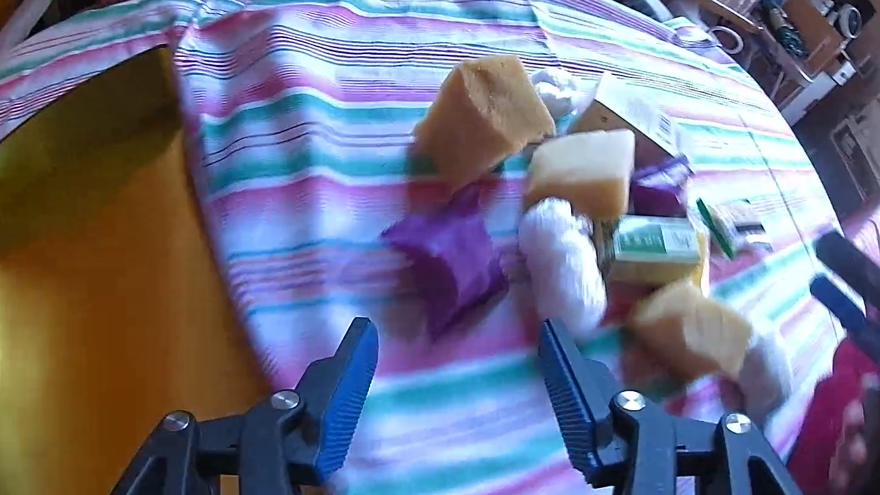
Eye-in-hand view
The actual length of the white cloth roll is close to 79 mm.
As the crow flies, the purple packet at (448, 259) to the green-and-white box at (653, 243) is 129 mm.
